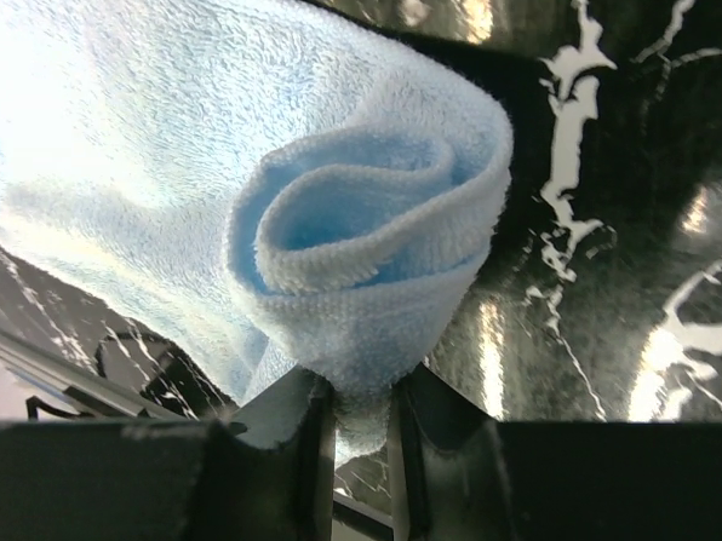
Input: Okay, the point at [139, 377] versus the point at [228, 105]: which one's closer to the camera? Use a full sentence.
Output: Of the two, the point at [139, 377] and the point at [228, 105], the one nearest the camera is the point at [228, 105].
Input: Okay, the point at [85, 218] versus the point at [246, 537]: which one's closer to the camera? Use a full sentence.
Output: Of the two, the point at [85, 218] and the point at [246, 537], the one nearest the camera is the point at [246, 537].
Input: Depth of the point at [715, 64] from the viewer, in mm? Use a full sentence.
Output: The picture puts the point at [715, 64] at a depth of 81 millimetres.
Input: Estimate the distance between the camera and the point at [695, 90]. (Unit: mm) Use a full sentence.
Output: The estimated depth of the point at [695, 90] from the camera is 85 millimetres.
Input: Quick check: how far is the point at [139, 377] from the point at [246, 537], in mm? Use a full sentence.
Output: The direct distance between the point at [139, 377] and the point at [246, 537] works out to 352 millimetres.
